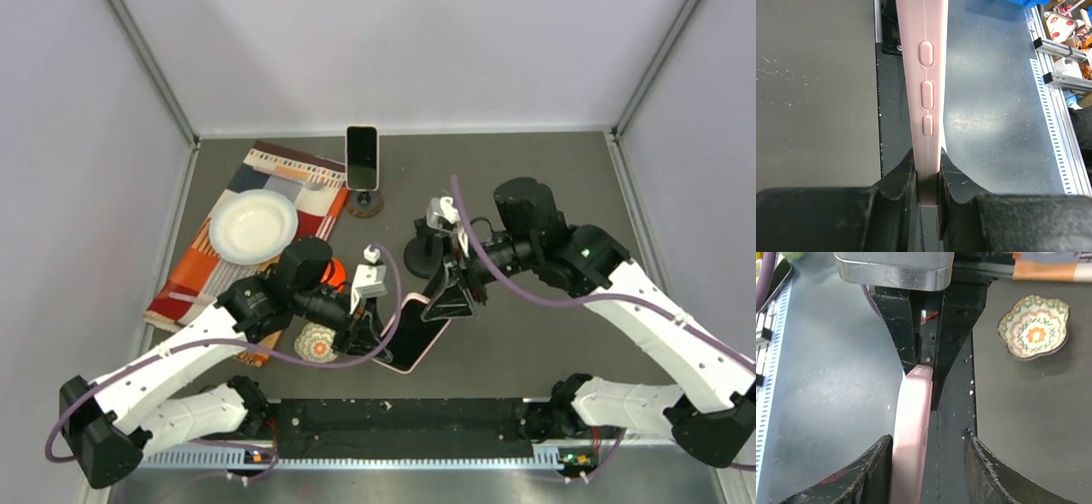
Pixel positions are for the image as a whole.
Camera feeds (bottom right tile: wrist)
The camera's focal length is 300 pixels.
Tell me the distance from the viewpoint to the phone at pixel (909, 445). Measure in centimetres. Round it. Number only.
12
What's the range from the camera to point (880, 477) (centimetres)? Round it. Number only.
11
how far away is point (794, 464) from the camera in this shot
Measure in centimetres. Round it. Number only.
58
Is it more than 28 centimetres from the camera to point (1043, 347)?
yep
